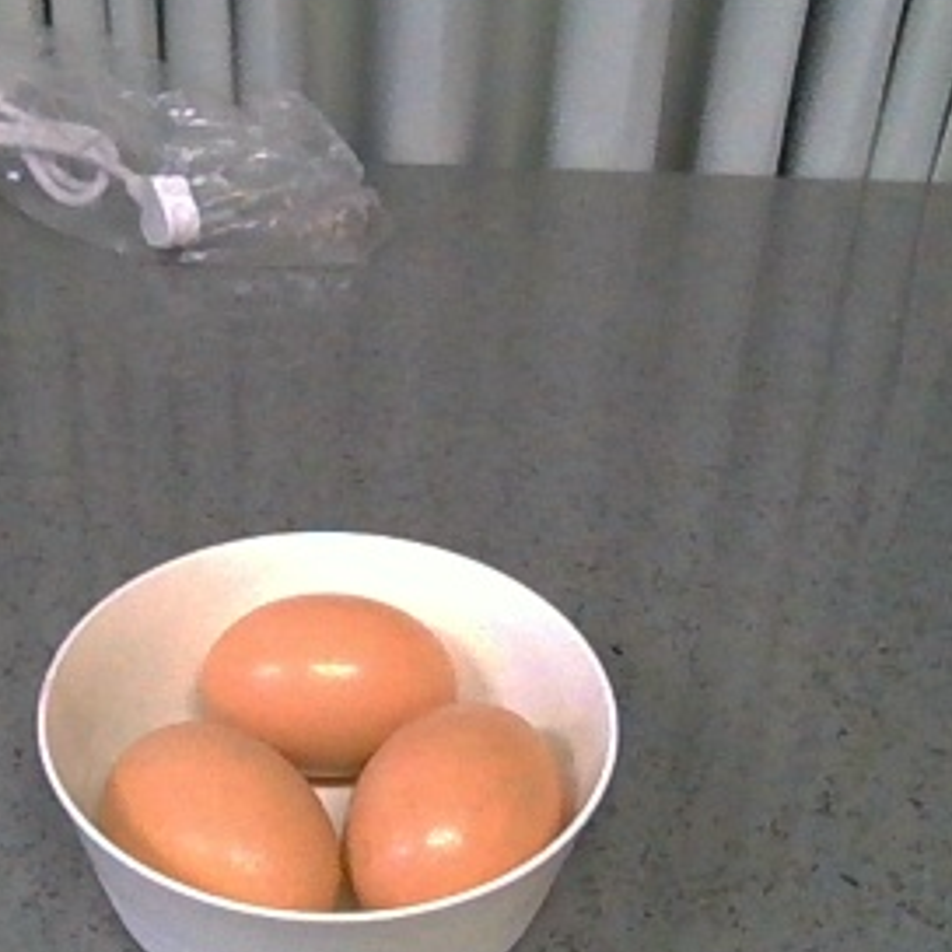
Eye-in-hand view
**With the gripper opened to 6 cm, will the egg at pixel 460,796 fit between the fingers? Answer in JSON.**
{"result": true}

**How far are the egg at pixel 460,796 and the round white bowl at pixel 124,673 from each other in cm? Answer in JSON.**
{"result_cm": 8.8}

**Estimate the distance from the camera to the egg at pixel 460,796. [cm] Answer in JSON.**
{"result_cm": 26.6}

